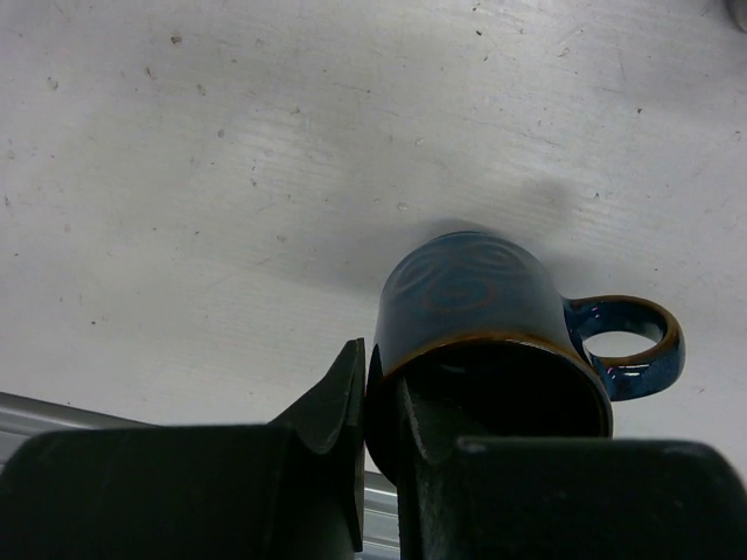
**What lateral direction should the gripper take to approach the dark mug?**
Right

**The blue handle must be brought in line with the gripper. Does it move left or right in the image?**
Left

